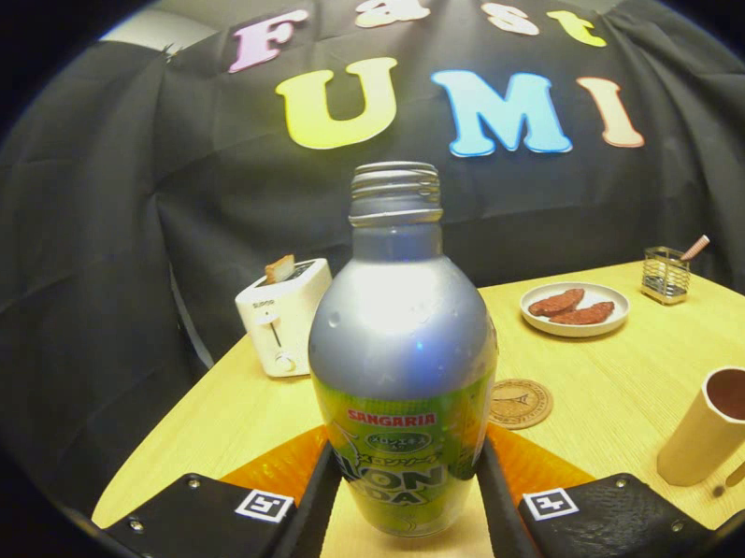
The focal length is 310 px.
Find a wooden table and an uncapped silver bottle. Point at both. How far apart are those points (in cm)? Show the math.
Wooden table: at (624, 394), depth ~ 28.1 cm
Uncapped silver bottle: at (402, 348), depth ~ 7.8 cm
Gap in the image plane ~ 27.7 cm
Depth gap = 28.1 - 7.8 = 20.3 cm
Distance = sqrt(gap in the image plane**2 + depth gap**2) = sqrt(27.7**2 + 20.3**2) = 34.3 cm
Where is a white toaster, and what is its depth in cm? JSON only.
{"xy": [283, 326], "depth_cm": 39.9}
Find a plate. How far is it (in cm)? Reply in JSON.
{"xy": [574, 309], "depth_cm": 49.4}
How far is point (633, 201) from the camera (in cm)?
67.8
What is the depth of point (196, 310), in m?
0.74
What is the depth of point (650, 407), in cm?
24.5
